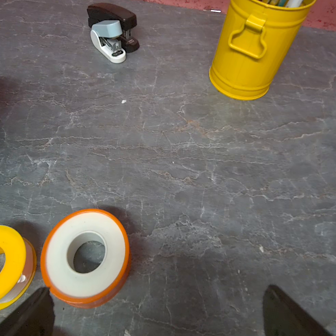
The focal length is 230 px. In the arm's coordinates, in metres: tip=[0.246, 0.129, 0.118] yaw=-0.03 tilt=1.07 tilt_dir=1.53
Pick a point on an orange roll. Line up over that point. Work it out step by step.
Orange roll: at (86, 252)
Where the gripper would land: (152, 320)
Gap right in the image ~ -0.062 m
Gap up in the image ~ 0.049 m
Image right, in the arm's axes = (cos(yaw), sin(yaw)) = (cos(-0.03), sin(-0.03)) = (1.000, -0.030)
Image up, in the arm's axes = (-sin(yaw), cos(yaw)) = (0.030, 1.000)
Move = gap right * image right + gap up * image up = -0.062 * (1.000, -0.030) + 0.049 * (0.030, 1.000) = (-0.061, 0.051) m
New position = tip + move = (0.246, 0.129) + (-0.061, 0.051) = (0.185, 0.180) m
Distance to move = sqrt((-0.061)**2 + 0.051**2) = 0.080 m
Already lined up (within 0.02 m)? 0.080 >= 0.02, so no
